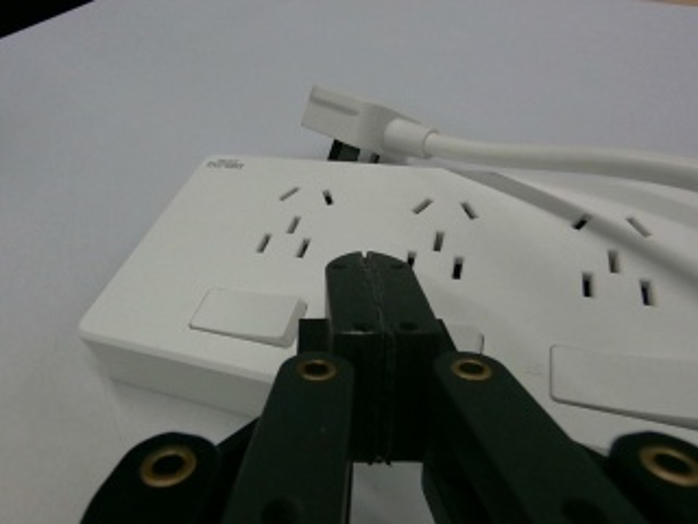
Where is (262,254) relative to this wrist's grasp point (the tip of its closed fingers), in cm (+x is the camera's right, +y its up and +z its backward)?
(-2.8, 0.9, -2.5)

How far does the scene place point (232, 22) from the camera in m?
0.340

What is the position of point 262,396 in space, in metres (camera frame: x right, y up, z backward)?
(-0.022, -0.033, -0.117)

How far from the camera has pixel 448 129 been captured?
0.214 meters

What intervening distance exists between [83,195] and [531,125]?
20.3cm

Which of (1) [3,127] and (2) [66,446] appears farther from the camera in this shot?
(1) [3,127]

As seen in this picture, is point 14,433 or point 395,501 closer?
point 395,501

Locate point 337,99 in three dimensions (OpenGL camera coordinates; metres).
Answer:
(-0.004, 0.057, -0.167)

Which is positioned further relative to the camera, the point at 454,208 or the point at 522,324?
the point at 454,208

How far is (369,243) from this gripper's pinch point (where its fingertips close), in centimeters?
2.6

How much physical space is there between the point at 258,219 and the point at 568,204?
92mm

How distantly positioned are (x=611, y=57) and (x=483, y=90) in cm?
6.9

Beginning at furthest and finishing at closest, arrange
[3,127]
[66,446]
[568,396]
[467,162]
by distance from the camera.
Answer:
[3,127]
[467,162]
[66,446]
[568,396]

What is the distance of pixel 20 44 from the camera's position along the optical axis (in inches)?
14.45

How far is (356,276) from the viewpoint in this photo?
0.314 feet

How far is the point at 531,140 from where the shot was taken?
202mm

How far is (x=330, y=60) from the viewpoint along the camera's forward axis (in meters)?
0.277

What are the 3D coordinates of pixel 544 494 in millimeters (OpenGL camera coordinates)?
(20, -24, -50)

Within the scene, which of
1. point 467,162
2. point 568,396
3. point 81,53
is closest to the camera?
point 568,396

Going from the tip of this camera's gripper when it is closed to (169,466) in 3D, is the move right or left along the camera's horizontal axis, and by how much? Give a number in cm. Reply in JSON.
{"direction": "left", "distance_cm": 2.5}

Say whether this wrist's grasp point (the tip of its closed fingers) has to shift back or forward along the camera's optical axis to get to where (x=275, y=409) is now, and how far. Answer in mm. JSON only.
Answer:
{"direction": "back", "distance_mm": 50}

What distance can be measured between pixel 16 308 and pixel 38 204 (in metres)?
0.066

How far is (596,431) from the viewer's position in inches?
3.76

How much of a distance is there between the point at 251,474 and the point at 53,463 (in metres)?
0.106

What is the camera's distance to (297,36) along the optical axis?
308 mm

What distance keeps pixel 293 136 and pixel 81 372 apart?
5.40 inches

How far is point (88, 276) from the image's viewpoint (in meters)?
0.174
